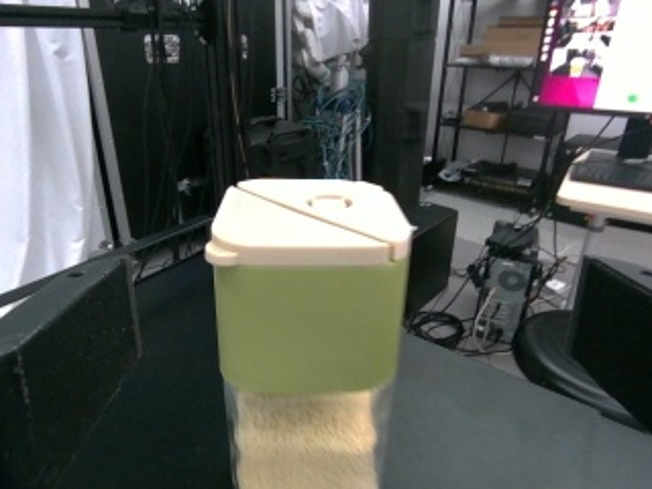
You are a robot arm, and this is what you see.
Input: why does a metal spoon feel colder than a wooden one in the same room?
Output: metal conducts heat away from your hand faster than wood does.
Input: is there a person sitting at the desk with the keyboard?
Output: no, nobody is sitting there.
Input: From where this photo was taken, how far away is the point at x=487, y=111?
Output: The depth of the point at x=487, y=111 is 108.2 inches.
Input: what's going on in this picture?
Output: a container with a cream top, a green upper section and a clear bottom full of pale grains sits on a dark surface between two black gripper jaws, with a cluttered lab-like room behind it.
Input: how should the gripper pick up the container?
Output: squeeze its sides gently, keep it upright
